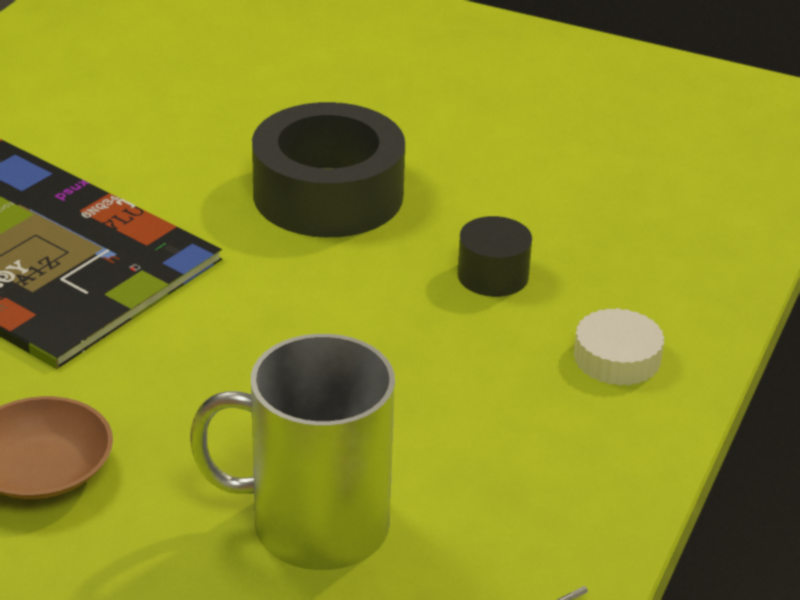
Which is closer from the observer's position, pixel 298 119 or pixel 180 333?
pixel 180 333

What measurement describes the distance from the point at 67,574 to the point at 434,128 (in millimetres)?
553

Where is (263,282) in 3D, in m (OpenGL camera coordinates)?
(-0.097, 0.012, -1.267)

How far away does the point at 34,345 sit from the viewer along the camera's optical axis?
1.187m

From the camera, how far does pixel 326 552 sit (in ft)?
3.388

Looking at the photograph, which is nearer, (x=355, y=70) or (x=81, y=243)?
(x=81, y=243)

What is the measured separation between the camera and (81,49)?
1.529 meters

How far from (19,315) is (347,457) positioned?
32.7 cm

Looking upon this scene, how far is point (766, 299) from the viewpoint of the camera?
4.160ft

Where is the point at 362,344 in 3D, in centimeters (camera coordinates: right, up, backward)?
(-2.2, -2.6, -103.2)

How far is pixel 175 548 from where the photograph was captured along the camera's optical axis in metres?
1.052

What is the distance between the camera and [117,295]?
123.3cm

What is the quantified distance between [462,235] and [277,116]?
0.193 metres

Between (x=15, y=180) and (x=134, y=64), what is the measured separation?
209 millimetres

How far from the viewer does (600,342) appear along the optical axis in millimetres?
1191

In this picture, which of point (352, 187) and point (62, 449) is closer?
point (62, 449)

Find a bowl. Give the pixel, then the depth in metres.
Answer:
(50, 446), 1.115 metres

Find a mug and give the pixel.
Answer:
(313, 463)

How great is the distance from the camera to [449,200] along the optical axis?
1.358m
